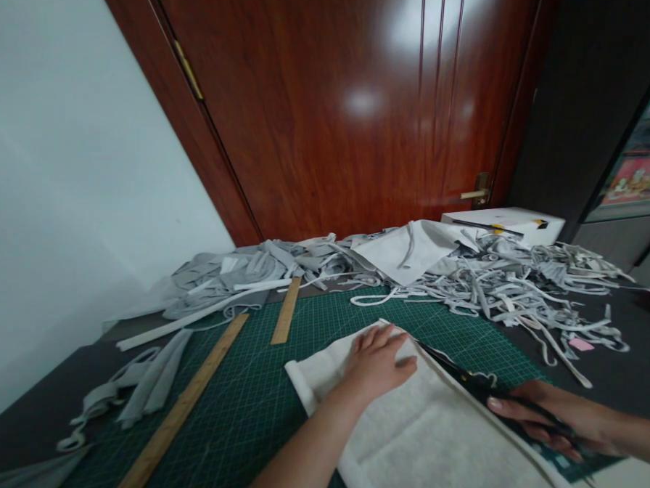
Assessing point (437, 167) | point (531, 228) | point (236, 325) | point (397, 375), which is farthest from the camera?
point (437, 167)

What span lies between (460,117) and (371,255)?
2.266 ft

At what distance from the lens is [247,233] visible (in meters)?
0.86

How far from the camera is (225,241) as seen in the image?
0.88 m

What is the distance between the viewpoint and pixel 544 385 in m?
0.20

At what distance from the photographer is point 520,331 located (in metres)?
0.33

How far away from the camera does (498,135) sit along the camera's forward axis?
0.69 meters

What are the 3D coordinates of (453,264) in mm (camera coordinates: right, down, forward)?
(306, 66, 490)

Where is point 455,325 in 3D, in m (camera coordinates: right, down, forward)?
(0.246, 0.208, 0.379)

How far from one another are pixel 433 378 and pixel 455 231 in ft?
1.34

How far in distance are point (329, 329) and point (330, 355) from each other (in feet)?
0.22

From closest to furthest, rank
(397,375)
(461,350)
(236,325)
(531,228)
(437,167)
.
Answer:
(397,375)
(461,350)
(236,325)
(531,228)
(437,167)

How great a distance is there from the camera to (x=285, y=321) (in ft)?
1.60

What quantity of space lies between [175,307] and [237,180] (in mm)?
481

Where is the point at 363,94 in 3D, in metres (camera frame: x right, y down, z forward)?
(0.116, -0.558, 0.663)

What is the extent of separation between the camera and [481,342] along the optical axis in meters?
0.33

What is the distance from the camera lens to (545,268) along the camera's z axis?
1.490ft

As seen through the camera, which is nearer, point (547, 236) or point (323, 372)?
point (323, 372)

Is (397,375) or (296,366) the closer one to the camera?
(397,375)

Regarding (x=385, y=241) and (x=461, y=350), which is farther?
(x=385, y=241)

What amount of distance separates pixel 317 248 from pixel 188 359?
38.3 cm

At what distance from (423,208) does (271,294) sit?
2.157ft

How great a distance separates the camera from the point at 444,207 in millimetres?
838
